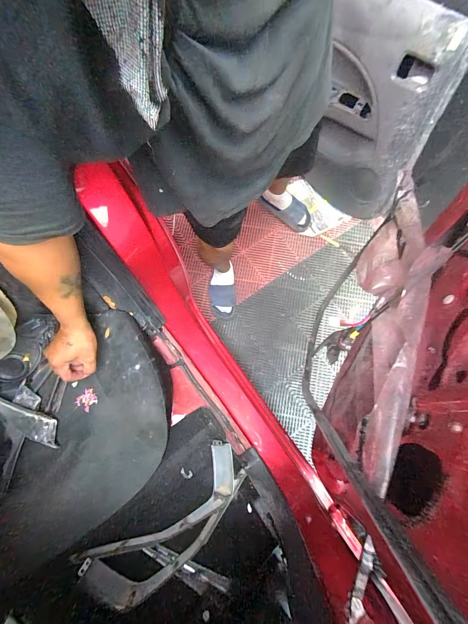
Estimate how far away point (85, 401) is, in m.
0.621
